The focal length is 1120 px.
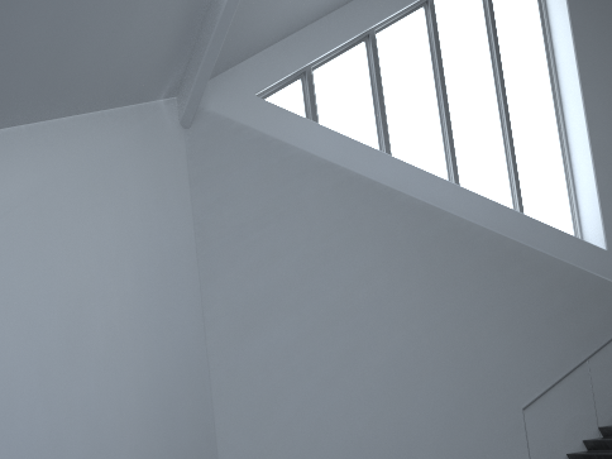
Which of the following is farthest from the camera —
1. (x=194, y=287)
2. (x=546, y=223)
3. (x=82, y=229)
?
(x=546, y=223)

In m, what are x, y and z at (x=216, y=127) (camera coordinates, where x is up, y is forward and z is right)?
(1.42, 15.57, -1.24)

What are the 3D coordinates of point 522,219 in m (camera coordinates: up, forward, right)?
(0.16, 18.11, 3.47)

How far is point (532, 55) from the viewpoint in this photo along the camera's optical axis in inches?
781

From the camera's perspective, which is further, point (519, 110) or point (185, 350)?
point (519, 110)

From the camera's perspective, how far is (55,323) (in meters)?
11.0

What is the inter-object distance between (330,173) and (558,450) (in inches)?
223

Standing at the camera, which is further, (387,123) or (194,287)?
(387,123)

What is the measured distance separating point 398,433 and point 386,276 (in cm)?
228

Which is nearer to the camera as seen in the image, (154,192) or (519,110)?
(154,192)

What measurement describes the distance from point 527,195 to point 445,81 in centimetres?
241

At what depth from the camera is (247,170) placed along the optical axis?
15.7m

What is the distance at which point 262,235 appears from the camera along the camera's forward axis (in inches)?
613

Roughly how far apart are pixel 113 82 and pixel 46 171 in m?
1.86

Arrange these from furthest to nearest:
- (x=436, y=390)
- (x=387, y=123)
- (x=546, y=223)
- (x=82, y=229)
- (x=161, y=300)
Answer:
(x=546, y=223) → (x=387, y=123) → (x=436, y=390) → (x=161, y=300) → (x=82, y=229)

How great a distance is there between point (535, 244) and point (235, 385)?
19.5ft

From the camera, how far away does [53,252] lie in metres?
11.2

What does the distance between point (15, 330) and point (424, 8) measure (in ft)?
34.9

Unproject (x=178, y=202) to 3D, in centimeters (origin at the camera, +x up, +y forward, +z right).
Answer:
(35, 1470, -167)

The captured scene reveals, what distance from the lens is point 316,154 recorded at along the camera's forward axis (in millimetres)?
16323

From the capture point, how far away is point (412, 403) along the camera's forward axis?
16294 millimetres

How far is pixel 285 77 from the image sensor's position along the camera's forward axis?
54.4ft

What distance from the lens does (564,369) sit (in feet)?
58.7
